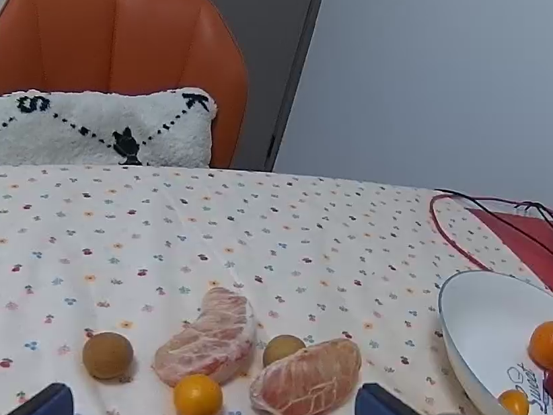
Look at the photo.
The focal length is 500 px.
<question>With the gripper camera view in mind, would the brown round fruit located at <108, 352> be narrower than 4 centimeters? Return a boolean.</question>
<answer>True</answer>
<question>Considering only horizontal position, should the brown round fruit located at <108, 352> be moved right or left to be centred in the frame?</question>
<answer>right</answer>
